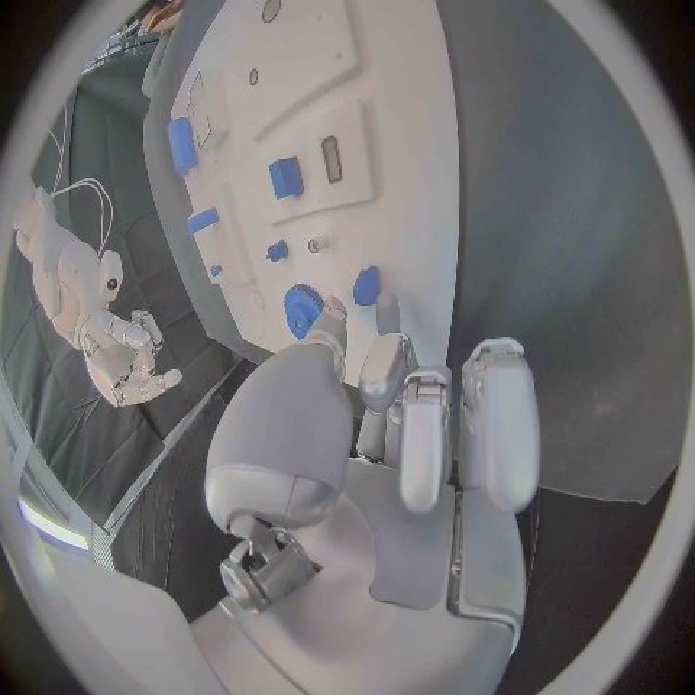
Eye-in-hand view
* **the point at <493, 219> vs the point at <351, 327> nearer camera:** the point at <493, 219>
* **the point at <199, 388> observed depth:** 1.003 m
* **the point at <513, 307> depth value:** 0.104 m
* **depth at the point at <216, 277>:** 0.268 m
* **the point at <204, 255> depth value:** 0.255 m
